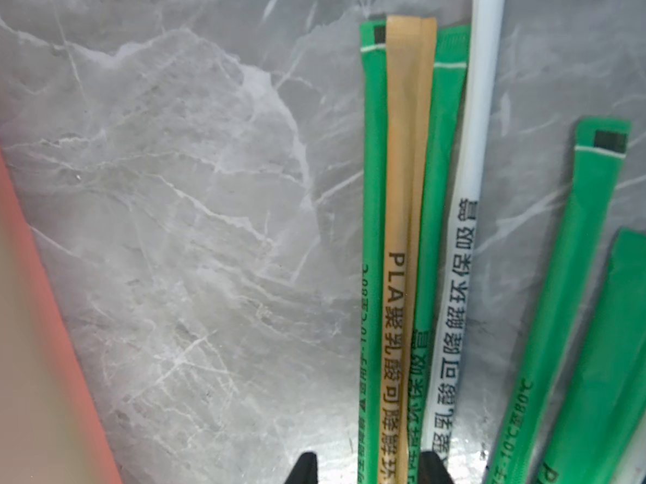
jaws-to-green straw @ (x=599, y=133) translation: Right 6 cm, then up 7 cm, then forward 4 cm.
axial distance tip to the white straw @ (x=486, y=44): 6 cm.
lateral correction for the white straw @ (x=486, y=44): Right.
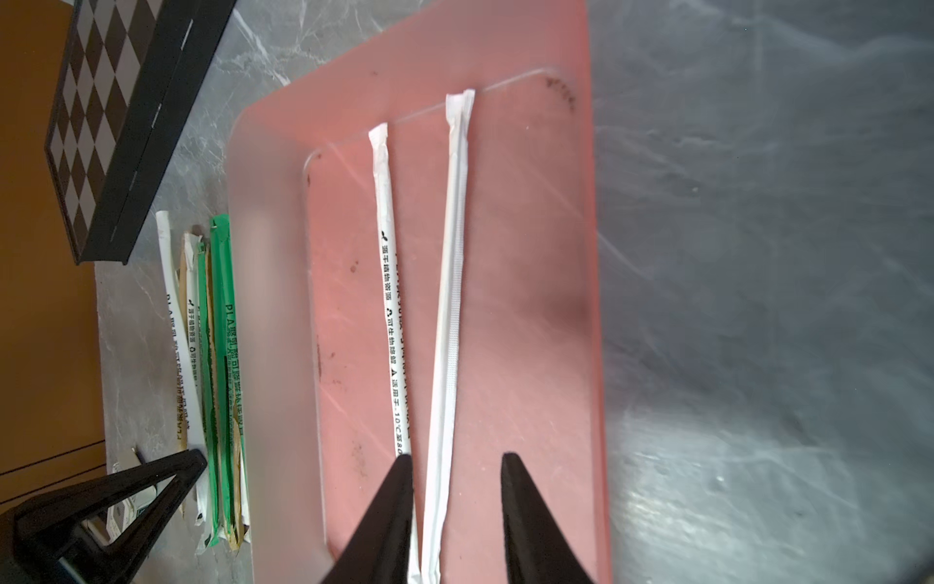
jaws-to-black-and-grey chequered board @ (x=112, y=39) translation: Left 28 cm, then up 14 cm, then forward 25 cm.
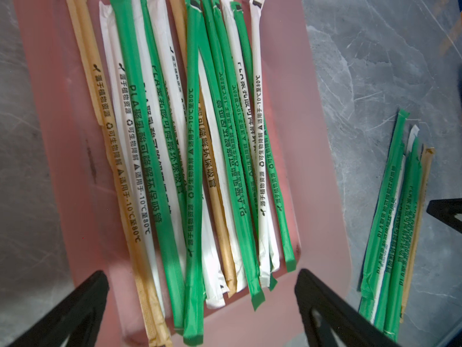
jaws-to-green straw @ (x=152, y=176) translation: Left 4 cm, then up 2 cm, then forward 5 cm.
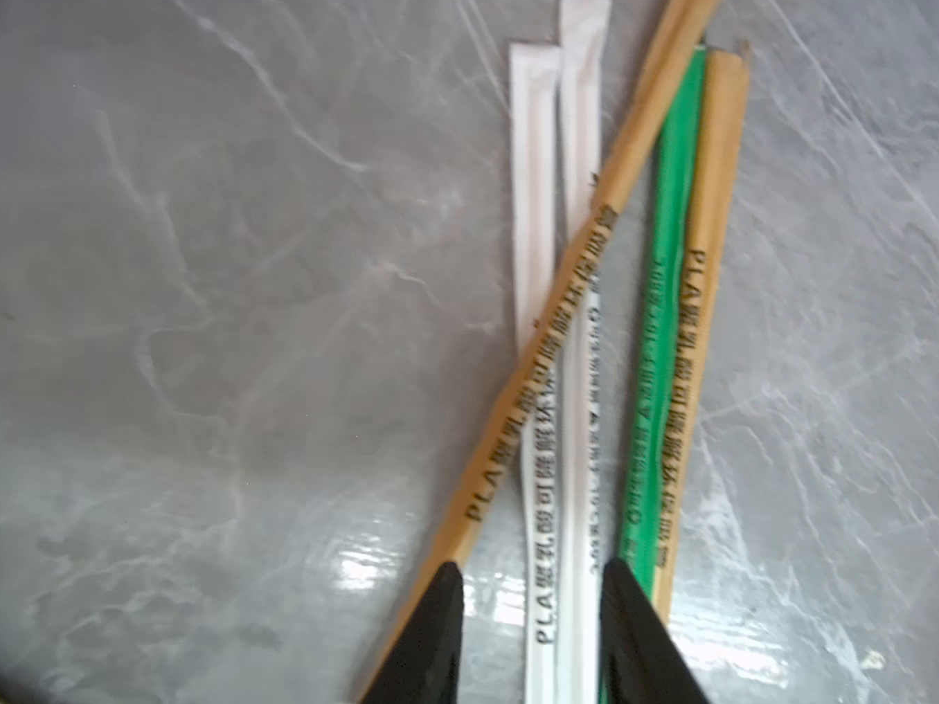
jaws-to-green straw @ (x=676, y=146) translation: Right 4 cm, then up 7 cm, then forward 9 cm.
